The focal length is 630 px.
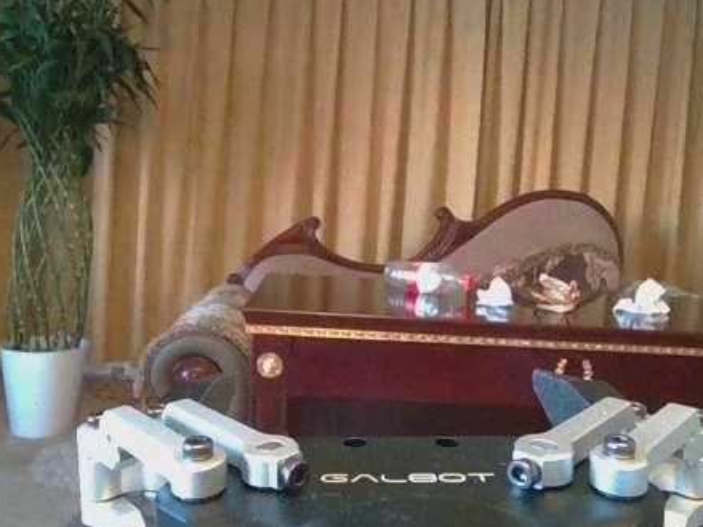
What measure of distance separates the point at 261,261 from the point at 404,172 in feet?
3.282

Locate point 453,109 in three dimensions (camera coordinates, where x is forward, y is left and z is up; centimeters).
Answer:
(316.8, -52.0, 78.3)

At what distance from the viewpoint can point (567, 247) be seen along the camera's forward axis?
249.5cm

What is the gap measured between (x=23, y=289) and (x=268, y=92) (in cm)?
144.8

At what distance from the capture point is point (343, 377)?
3.661 feet

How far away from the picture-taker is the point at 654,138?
3319 millimetres

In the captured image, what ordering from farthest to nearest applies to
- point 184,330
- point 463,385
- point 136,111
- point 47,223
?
point 136,111 → point 47,223 → point 184,330 → point 463,385

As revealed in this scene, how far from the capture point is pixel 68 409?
252.3 centimetres

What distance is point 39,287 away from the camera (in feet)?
8.508

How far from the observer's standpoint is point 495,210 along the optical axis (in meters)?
2.738

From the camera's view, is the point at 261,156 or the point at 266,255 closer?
the point at 266,255

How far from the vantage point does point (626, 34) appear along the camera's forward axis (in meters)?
3.223

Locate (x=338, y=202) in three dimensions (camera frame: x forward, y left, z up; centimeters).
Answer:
(320.1, 6.5, 31.2)

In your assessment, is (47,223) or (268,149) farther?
(268,149)

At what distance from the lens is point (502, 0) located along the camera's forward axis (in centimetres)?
316.2

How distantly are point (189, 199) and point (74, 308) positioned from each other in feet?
2.687

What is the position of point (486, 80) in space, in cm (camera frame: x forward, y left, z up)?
(319.5, -69.1, 94.0)

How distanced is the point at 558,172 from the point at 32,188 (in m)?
2.483

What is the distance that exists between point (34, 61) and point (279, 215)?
1317 millimetres

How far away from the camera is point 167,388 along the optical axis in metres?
1.786

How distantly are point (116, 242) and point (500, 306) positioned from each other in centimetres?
241.8

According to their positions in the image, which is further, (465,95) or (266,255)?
(465,95)

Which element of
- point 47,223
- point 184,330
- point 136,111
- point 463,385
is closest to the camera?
point 463,385
